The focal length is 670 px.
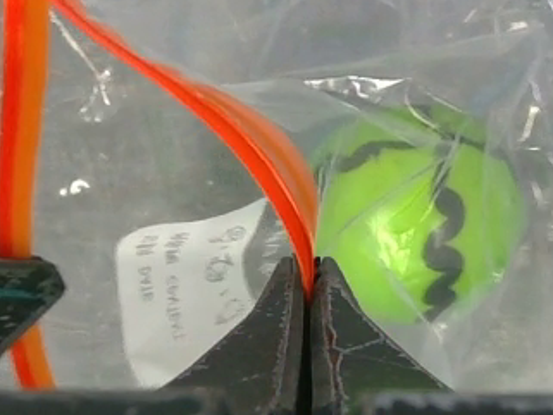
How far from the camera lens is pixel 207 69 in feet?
1.12

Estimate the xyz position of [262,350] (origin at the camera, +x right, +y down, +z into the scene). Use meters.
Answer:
(-0.002, 0.020, 0.094)

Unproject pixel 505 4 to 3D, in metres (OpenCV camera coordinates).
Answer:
(0.106, -0.094, 0.301)

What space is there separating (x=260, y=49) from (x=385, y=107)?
0.07 meters

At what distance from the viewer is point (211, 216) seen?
1.128 ft

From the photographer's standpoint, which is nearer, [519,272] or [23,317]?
[23,317]

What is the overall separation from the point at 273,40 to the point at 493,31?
105mm

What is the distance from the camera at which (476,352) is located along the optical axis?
30.3cm

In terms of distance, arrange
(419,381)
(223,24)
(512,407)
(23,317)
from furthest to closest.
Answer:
(223,24) > (23,317) > (419,381) > (512,407)

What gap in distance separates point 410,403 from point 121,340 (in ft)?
1.12

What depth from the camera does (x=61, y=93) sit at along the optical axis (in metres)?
0.37

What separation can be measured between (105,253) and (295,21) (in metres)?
0.16

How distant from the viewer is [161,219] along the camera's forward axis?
352 mm

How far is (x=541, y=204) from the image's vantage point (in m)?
0.30

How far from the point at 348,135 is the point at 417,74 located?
0.04m

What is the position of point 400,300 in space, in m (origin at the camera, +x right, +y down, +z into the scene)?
(0.056, 0.042, 0.302)

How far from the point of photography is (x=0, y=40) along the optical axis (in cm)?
37.4

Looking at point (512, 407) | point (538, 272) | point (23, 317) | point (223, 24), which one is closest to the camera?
point (512, 407)

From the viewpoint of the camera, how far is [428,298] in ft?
0.99

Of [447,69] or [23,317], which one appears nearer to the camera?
[23,317]

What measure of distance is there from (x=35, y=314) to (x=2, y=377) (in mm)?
179

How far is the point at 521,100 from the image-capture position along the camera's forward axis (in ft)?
0.98

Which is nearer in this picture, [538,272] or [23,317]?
[23,317]
